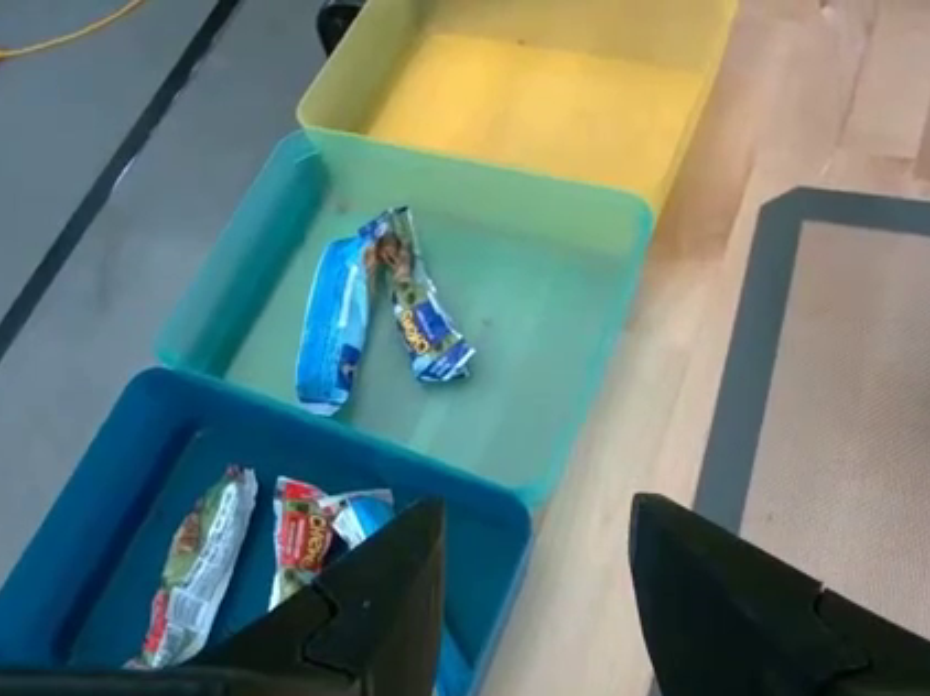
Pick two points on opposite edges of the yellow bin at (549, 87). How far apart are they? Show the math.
Actual size ≈ 26.1 cm
Edge pixels: (337, 47), (701, 107)
Size in pixels = √((701 - 337)² + (107 - 47)²) = 369 px
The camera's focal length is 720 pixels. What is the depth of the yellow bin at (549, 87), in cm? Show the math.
Distance from the camera = focal length · actual size / size in pixels = 720 · 26.1 / 369 = 50.9 cm
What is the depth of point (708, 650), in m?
0.08
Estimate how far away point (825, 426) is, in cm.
39.2
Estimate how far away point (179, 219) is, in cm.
177.8
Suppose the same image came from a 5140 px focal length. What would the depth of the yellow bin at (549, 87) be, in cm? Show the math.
Distance from the camera = focal length · actual size / size in pixels = 5140 · 26.1 / 369 = 363.6 cm
